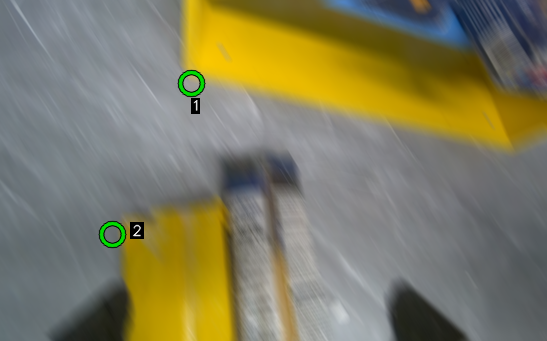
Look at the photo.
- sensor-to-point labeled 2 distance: 23.9 centimeters
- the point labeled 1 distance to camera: 31.5 centimeters
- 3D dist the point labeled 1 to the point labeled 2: 17.6 centimeters
